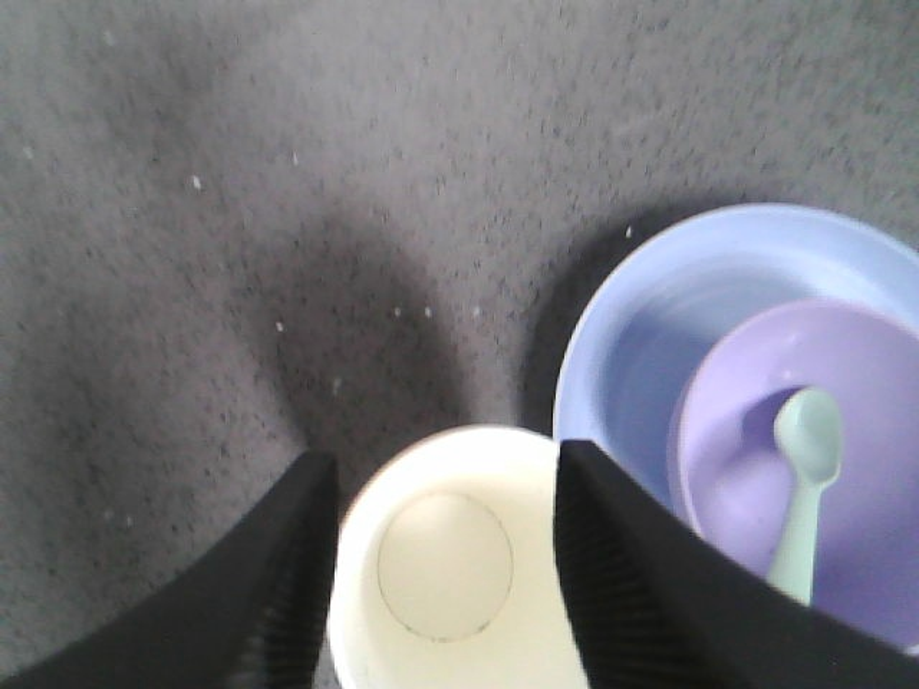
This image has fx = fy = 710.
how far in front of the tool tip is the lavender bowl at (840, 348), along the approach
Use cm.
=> 17.6
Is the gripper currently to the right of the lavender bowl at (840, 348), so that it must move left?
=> no
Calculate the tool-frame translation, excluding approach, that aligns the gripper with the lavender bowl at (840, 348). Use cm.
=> 17.1 right, then 5.5 down
